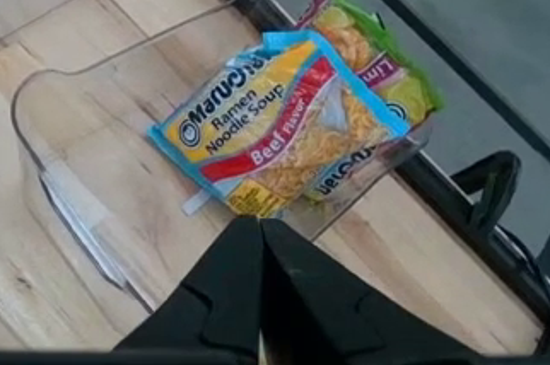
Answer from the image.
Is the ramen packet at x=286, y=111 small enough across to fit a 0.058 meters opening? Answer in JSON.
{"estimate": false}

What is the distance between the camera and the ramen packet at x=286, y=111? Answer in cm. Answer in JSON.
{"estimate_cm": 36.7}

